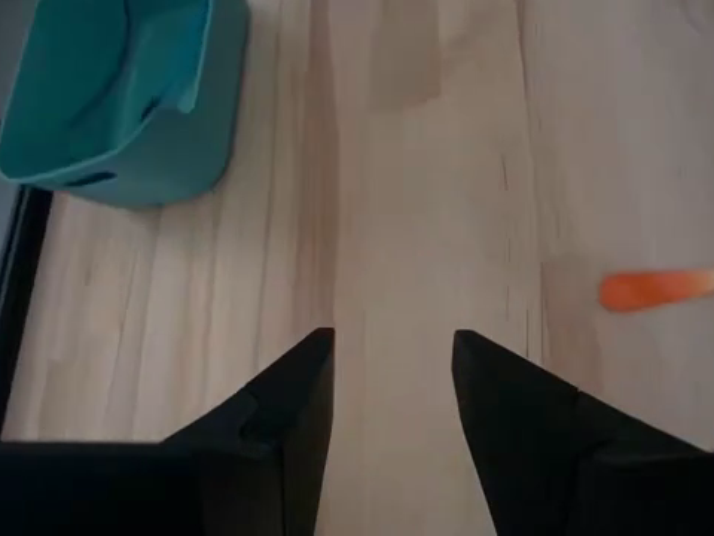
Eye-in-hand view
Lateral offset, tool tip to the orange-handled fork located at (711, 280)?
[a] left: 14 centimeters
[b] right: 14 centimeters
[b] right: 14 centimeters
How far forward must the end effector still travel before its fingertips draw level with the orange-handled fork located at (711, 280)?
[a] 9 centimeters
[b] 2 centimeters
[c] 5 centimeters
[a] 9 centimeters
